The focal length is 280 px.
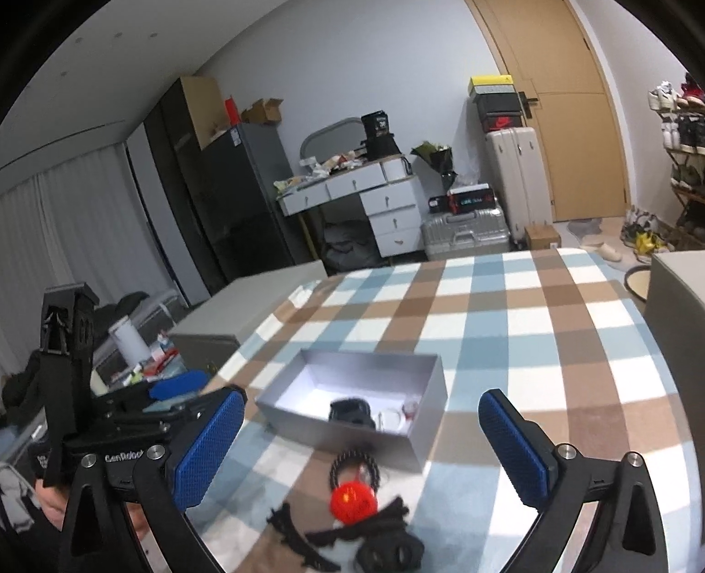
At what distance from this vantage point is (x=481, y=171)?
1.791m

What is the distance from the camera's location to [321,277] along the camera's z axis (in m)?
0.775

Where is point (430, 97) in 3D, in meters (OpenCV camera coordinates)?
(0.539, -1.382, 1.652)

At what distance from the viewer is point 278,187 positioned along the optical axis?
2041 mm

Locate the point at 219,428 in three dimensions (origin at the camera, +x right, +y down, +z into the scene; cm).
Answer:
(-4.7, 4.8, 8.1)

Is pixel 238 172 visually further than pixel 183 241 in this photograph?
No

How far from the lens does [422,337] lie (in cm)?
38.7

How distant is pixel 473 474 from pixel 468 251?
137.0 cm

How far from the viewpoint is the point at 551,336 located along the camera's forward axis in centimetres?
28.6

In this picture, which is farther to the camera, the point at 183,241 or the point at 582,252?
the point at 183,241

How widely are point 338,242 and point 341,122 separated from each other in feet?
3.116

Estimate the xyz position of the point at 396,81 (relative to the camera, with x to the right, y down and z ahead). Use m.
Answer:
(0.306, -1.525, 1.668)

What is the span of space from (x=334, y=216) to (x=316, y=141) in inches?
26.05

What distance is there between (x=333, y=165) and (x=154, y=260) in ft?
8.225

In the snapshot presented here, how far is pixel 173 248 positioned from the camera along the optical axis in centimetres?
266.7

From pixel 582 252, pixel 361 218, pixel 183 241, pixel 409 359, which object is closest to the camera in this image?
pixel 409 359

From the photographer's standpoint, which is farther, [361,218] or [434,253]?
[361,218]

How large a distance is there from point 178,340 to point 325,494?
0.694 m

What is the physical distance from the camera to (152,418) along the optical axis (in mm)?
120

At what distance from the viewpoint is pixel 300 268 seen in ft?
2.580

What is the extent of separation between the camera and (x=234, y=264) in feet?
8.133

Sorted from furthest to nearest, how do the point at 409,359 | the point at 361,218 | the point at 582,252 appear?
1. the point at 361,218
2. the point at 582,252
3. the point at 409,359

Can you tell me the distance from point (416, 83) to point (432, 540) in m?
2.278
